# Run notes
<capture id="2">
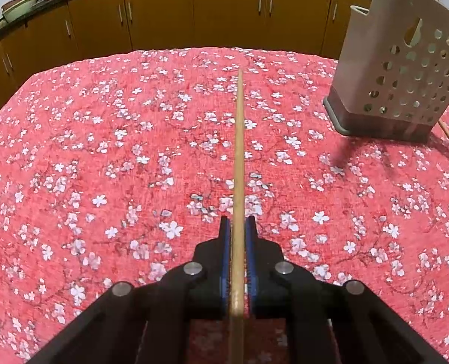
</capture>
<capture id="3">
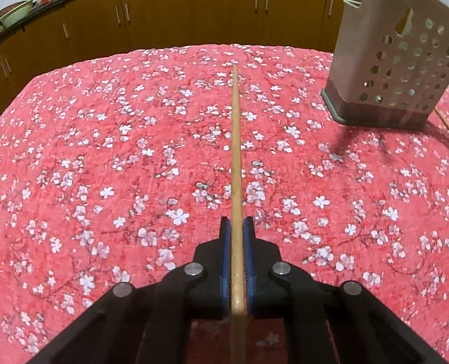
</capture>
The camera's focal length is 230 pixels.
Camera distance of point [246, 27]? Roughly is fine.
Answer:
106 centimetres
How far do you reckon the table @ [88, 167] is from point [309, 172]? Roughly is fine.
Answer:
17 centimetres
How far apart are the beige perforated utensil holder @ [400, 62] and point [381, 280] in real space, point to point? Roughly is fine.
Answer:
17 centimetres
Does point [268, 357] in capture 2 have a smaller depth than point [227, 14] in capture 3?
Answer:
yes
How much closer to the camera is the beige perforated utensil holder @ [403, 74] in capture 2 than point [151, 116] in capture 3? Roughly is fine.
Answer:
7 centimetres
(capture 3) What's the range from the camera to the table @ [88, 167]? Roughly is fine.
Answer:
16 centimetres
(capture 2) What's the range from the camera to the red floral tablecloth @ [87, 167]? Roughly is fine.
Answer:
16 centimetres
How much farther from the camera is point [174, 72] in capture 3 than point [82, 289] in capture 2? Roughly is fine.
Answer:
13 centimetres
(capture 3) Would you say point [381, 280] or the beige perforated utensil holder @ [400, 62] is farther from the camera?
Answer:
the beige perforated utensil holder @ [400, 62]
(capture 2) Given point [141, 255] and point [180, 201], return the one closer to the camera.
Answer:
point [141, 255]
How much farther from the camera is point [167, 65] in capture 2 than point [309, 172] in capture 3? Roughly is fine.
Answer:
9 centimetres
